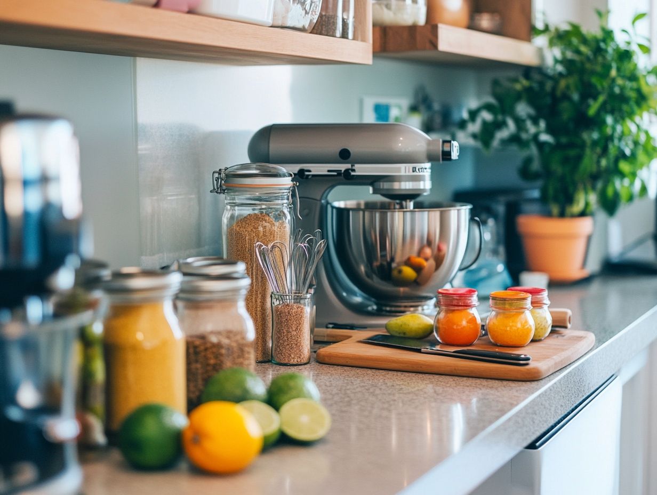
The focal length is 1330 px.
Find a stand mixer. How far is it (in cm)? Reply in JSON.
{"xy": [370, 232], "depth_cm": 216.2}
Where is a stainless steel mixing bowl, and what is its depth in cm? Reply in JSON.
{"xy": [399, 248], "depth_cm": 215.1}
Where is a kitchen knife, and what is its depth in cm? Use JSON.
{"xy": [449, 353], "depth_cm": 188.8}
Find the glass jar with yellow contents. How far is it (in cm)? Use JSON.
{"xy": [142, 344], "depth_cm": 155.1}
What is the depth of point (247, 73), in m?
2.246
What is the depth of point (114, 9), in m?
1.577
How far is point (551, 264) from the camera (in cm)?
275.8
